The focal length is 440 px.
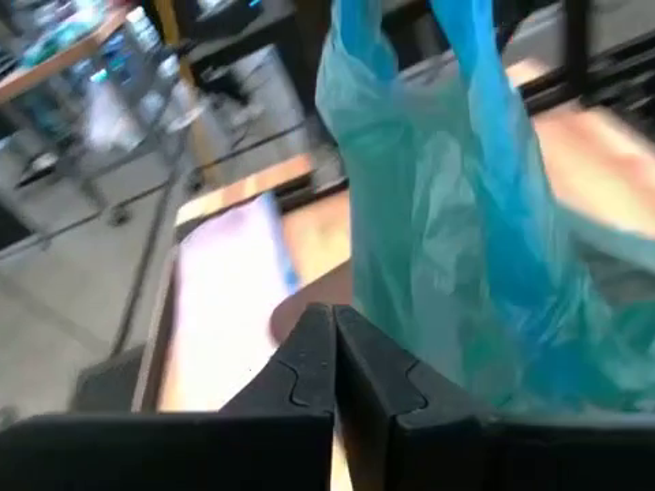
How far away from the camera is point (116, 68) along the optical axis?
2439mm

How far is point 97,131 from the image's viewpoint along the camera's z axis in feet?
8.668

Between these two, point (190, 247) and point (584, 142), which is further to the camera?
point (190, 247)

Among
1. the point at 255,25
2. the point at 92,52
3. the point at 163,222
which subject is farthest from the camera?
the point at 163,222

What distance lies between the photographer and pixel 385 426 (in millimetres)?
65

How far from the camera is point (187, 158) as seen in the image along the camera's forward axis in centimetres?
302.9

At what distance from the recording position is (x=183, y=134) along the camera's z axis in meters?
3.264

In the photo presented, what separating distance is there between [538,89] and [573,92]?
0.180 feet

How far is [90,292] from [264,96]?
5.539 feet

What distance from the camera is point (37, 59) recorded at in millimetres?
2083

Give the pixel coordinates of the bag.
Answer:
(472, 259)

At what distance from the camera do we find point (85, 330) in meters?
2.207

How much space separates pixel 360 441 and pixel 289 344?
21mm

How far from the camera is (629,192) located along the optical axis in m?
0.556

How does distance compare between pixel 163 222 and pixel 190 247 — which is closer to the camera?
pixel 190 247

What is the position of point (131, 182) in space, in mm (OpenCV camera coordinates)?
(-1501, -487, 3295)

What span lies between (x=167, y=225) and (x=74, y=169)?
727 millimetres

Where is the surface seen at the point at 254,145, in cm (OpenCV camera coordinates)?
(-45.3, -61.8, 271.2)
